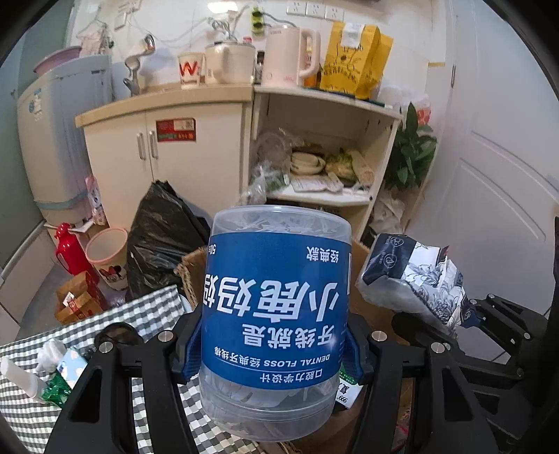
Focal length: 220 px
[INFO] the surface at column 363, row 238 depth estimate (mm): 1059
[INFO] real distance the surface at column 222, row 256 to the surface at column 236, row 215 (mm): 14
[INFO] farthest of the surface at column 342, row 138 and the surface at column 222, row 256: surface at column 342, row 138
